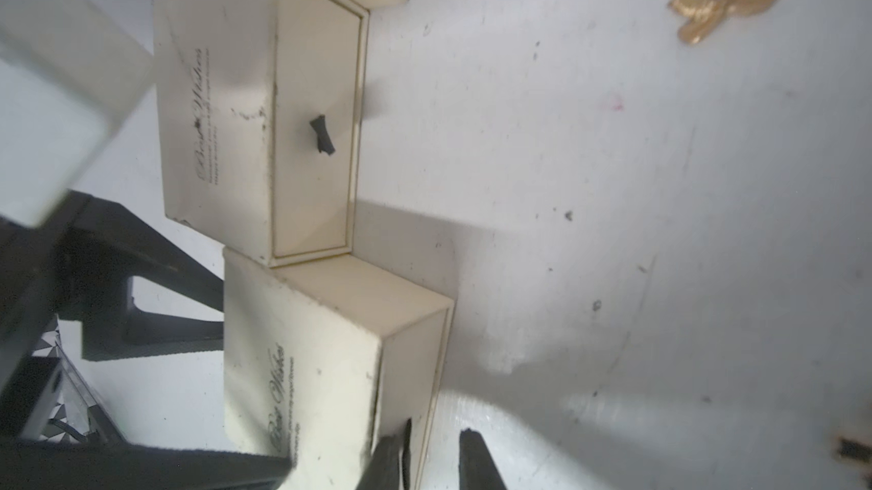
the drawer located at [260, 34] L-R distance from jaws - left 42 millimetres
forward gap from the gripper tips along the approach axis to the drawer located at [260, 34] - 45 millimetres
